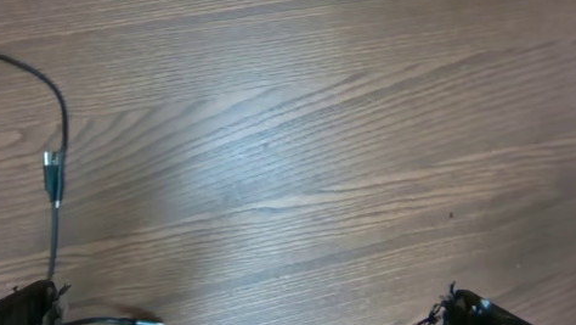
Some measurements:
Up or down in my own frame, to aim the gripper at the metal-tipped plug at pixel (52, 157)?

down

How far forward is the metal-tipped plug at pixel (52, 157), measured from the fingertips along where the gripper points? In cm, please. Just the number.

28.2

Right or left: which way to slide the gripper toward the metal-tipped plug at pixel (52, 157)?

left

